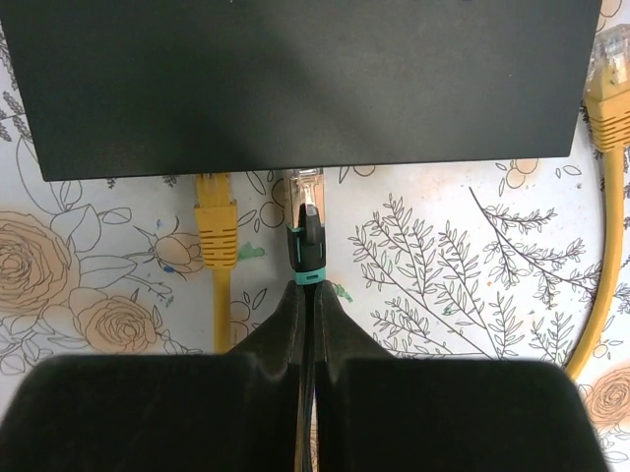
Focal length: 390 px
- How much depth separates the surface at (348, 116) from the surface at (407, 296)?
(a) 0.058m
(b) 0.017m
(c) 0.009m
(d) 0.031m
- (a)
- Could you estimate how much farther the surface at (564, 132) is from the camera than the surface at (90, 409)?
(a) 0.144m
(b) 0.235m
(c) 0.383m
(d) 0.089m
- (d)
- Say which is nearer to the lens: the surface at (281, 16) or the surface at (583, 296).
(a) the surface at (583, 296)
(b) the surface at (281, 16)
- (b)
- Please tell me the depth of the surface at (416, 210) as seen from the camera.
(a) 0.076m
(b) 0.151m
- (b)
